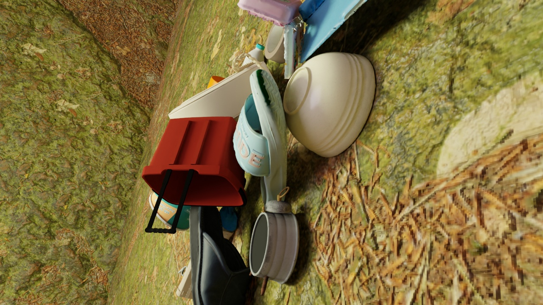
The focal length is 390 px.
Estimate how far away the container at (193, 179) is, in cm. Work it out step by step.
Edge pixels: (174, 119), (174, 233)
Real size ~ 17.6 cm
Size in pixels = 233 - 119 = 114 px
Distance = focal length * real size / size in pixels = 390 * 17.6 / 114 = 60.2 cm
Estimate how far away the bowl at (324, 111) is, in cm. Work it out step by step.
Edge pixels: (329, 52), (329, 157)
Real size ~ 14.5 cm
Size in pixels = 157 - 52 = 105 px
Distance = focal length * real size / size in pixels = 390 * 14.5 / 105 = 53.9 cm
